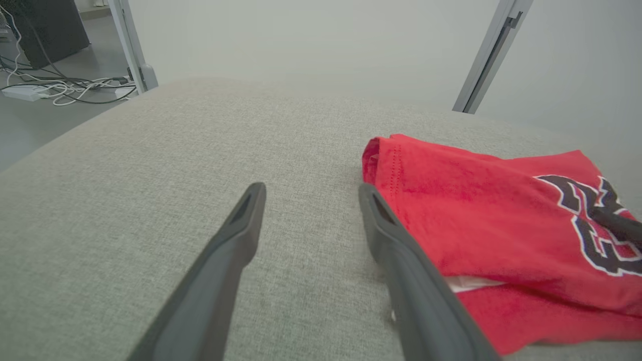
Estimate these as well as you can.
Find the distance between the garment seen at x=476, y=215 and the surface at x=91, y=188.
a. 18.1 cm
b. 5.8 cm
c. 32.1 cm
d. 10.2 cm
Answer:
c
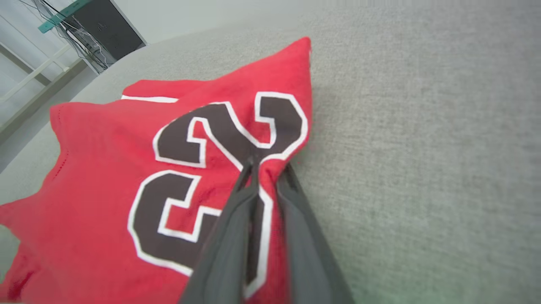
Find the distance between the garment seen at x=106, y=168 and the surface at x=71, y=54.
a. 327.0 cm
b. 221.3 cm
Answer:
a
